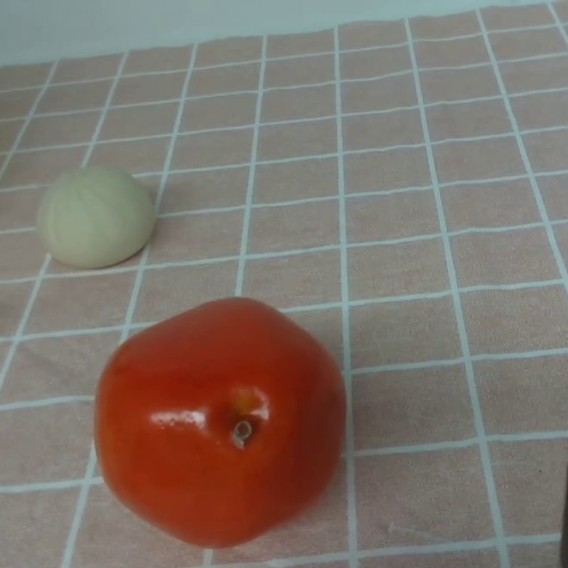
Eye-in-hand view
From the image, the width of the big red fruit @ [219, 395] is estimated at 7.9 cm.
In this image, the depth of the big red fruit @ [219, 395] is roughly 22.0 cm.
